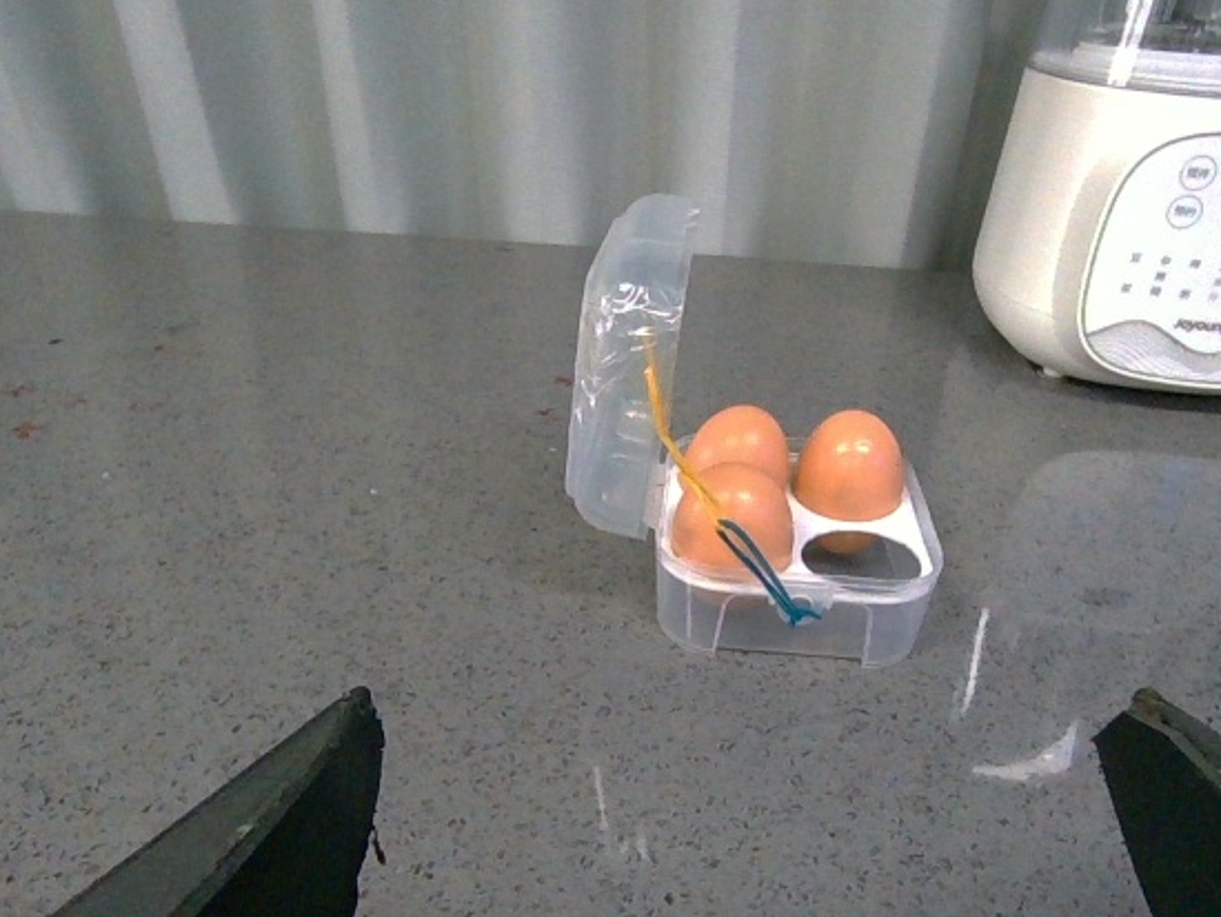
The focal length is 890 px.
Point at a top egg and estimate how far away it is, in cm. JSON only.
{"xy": [740, 434], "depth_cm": 33.0}
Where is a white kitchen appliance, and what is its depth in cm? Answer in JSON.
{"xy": [1179, 232], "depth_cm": 45.6}
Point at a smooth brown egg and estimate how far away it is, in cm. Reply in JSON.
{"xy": [749, 498], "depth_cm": 29.5}
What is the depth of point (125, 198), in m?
0.760
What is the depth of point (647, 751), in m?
0.273
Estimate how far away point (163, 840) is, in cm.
7.4
